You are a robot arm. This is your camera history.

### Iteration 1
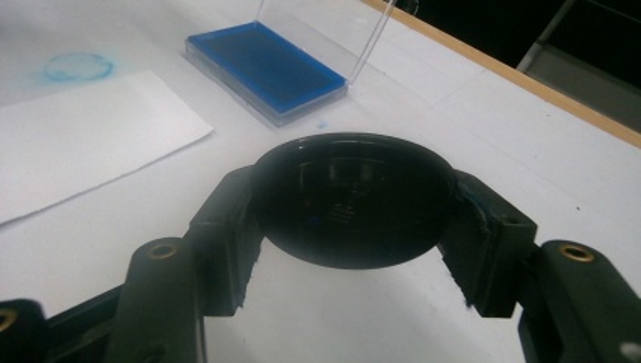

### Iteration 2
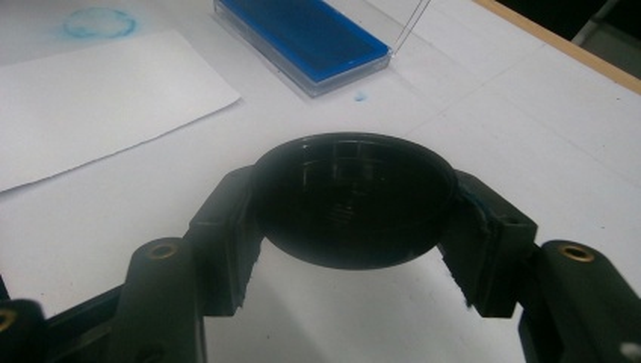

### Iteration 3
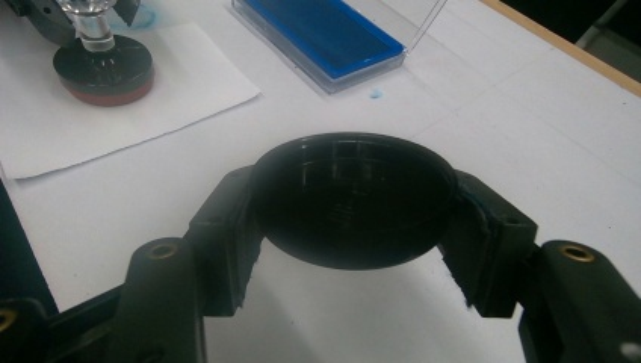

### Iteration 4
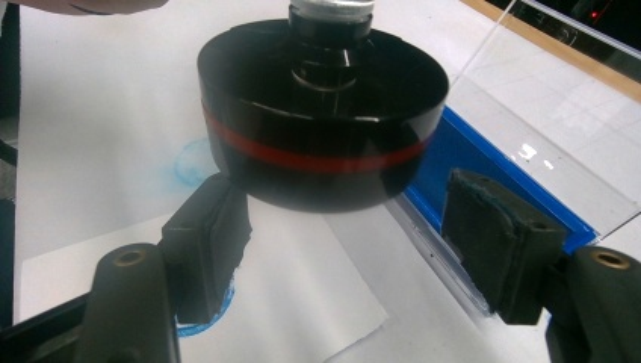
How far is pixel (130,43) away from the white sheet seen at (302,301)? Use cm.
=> I'd say 28.2 centimetres.
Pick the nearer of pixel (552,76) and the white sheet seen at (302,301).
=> the white sheet seen at (302,301)
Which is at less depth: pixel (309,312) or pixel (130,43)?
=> Pixel (309,312) sits closer.
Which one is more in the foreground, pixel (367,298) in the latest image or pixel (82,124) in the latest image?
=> The closer one is pixel (367,298) in the latest image.
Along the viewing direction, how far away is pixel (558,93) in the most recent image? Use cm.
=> Somewhere near 31.5 centimetres.
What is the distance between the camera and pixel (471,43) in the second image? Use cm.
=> That's 33.8 centimetres.
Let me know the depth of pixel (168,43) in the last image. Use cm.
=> Roughly 30.1 centimetres from the viewpoint.
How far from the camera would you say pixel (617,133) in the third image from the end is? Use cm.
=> About 28.3 centimetres.
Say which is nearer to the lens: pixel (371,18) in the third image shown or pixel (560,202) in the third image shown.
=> Looks like pixel (560,202) in the third image shown.
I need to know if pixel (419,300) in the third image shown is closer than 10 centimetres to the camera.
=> No
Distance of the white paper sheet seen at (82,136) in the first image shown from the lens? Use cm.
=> Estimated at 22.4 centimetres.
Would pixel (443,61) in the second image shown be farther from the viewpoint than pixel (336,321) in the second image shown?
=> Yes
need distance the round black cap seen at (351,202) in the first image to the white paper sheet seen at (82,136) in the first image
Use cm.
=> About 22.0 centimetres.
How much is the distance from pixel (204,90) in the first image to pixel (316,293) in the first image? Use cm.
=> Roughly 19.9 centimetres.
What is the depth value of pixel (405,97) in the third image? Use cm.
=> Approximately 26.2 centimetres.
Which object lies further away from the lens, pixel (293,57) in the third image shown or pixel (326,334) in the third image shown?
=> I think pixel (293,57) in the third image shown.
